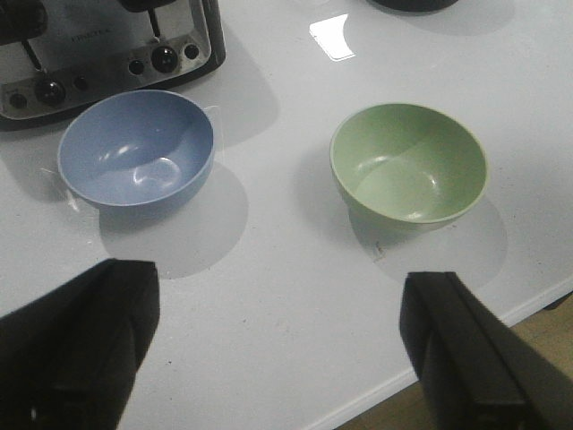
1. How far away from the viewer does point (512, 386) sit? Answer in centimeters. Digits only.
7.2
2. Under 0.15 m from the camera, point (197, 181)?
No
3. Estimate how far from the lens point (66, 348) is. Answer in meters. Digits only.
0.077
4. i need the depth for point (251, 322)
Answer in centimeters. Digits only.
35.0
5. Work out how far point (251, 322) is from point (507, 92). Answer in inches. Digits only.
15.2
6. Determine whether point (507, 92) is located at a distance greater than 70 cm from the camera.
No
